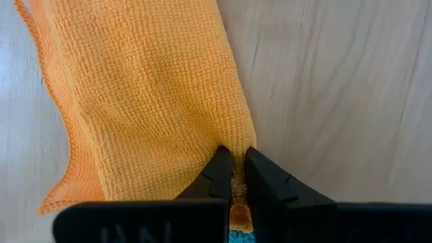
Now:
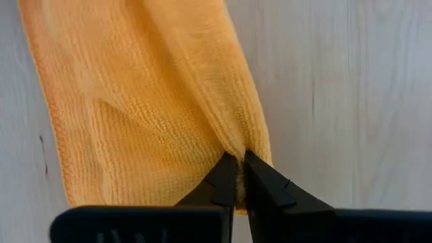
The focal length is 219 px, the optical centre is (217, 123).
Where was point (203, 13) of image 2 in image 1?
out of view
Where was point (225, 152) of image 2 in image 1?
on the gripper
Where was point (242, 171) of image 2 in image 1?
on the gripper
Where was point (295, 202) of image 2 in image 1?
on the gripper
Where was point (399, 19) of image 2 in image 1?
out of view
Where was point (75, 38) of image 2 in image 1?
out of view
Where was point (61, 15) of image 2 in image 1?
out of view
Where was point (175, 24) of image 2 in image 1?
out of view
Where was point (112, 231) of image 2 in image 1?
on the gripper
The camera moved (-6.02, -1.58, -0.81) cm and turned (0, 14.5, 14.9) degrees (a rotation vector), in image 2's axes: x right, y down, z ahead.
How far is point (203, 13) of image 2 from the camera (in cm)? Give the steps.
In image 1: out of view, so can't triangulate
Estimated depth ≈ 9.3 cm
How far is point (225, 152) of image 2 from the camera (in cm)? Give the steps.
In image 1: it moves with the camera, so can't triangulate
Estimated depth ≈ 9.8 cm
